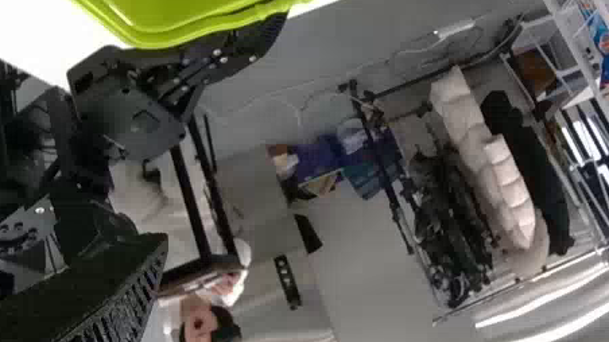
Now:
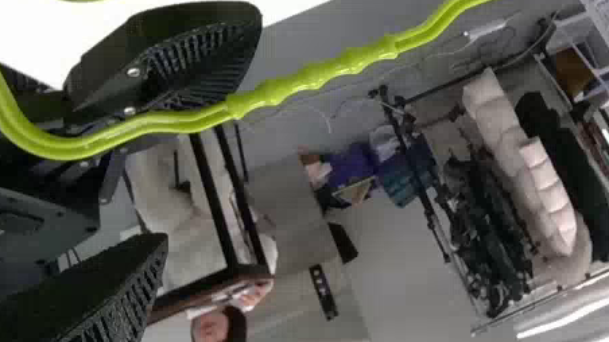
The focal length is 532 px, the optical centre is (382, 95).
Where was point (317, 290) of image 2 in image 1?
[281, 280]
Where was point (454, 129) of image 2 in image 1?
[421, 125]
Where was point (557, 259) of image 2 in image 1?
[515, 252]
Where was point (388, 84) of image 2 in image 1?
[358, 78]
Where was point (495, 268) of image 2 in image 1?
[456, 260]
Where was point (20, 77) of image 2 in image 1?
[0, 67]
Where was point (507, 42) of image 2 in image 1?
[474, 41]
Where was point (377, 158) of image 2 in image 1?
[344, 150]
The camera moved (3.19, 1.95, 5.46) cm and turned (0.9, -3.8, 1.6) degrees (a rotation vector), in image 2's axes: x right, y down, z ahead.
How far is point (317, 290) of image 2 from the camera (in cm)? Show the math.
Same point in image 1: (281, 280)
Lens distortion: small
Without the rotation = (281, 280) rotated by (-0.9, 3.8, -1.6) degrees = (322, 290)
Disparity in x = 322 - 317 = 5 px, too small to triangulate
Depth by eye ≈ 358.7 cm
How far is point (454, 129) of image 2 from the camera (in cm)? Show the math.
Same point in image 1: (421, 125)
Lens distortion: small
Without the rotation = (421, 125) rotated by (-0.9, 3.8, -1.6) degrees = (458, 132)
Disparity in x = 458 - 454 = 4 px, too small to triangulate
Depth by eye ≈ 330.8 cm
